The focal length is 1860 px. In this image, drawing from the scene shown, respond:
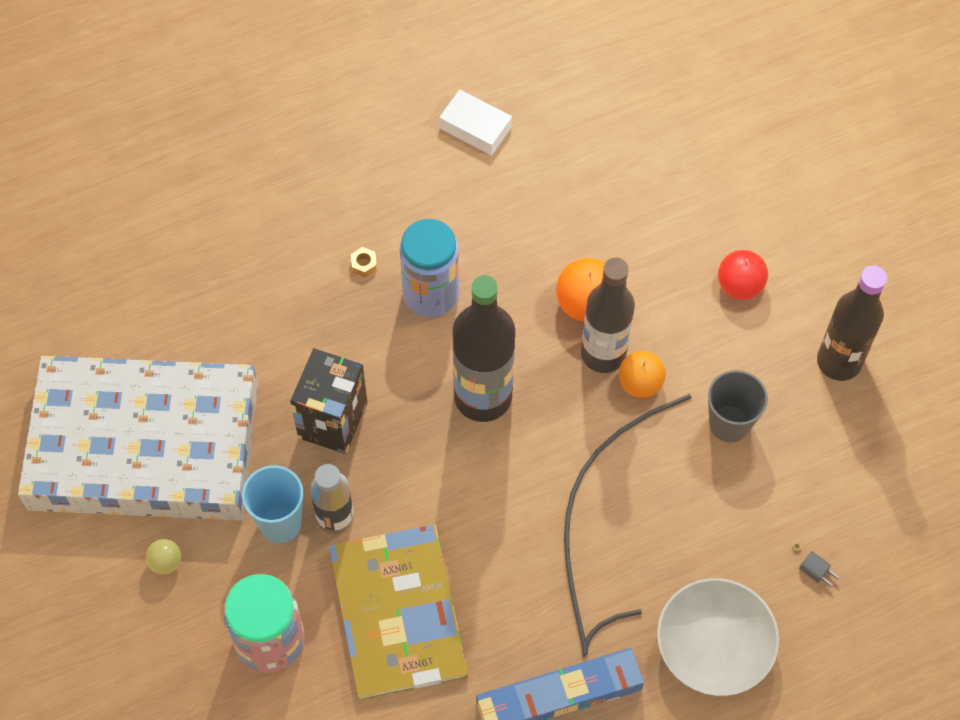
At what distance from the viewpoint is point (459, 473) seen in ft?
7.737

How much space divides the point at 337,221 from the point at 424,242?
0.719ft

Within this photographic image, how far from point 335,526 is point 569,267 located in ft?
1.487

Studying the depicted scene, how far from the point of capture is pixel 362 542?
7.548 ft

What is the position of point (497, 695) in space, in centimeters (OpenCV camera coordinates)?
(2.1, 39.6, 219.8)

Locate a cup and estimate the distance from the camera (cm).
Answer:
(274, 502), 232.4 cm

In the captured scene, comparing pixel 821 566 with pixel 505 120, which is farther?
pixel 505 120

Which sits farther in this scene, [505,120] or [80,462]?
[505,120]

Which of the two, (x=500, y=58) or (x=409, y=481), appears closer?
(x=409, y=481)

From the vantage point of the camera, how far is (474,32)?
2649 millimetres

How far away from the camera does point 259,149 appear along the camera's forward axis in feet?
8.411

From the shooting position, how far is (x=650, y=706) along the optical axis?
2.230 metres

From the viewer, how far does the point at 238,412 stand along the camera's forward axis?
2.332 meters

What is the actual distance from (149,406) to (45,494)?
16.7cm

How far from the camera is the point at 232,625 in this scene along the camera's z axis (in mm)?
2134

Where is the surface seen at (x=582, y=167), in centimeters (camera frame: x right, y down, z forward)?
(14.1, -26.4, 255.3)

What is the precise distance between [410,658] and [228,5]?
3.302 feet

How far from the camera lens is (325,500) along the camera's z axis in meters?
2.229
